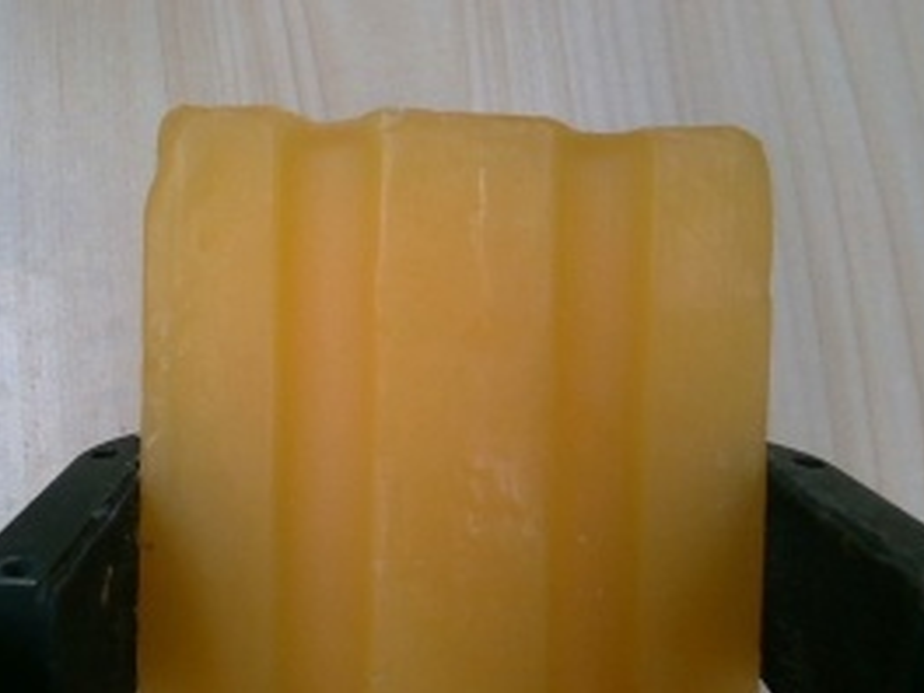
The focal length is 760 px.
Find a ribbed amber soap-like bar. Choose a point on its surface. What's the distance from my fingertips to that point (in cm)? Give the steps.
Where the fingertips would meet: at (426, 463), depth ≈ 11.2 cm
Ribbed amber soap-like bar: at (456, 292), depth ≈ 7.9 cm
Ahead = object depth - fingertip depth = 7.9 - 11.2 = -3.3 cm
Right of the fingertips ≈ 0.1 cm
Down from the fingertips ≈ -2.0 cm
Total distance = sqrt(ahead^2 + right^2 + down^2) = sqrt((-3.3)^2 + 0.1^2 + (-2.0)^2) = 3.9 cm
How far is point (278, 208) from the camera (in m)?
0.081
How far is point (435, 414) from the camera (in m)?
0.079
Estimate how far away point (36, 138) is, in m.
0.184
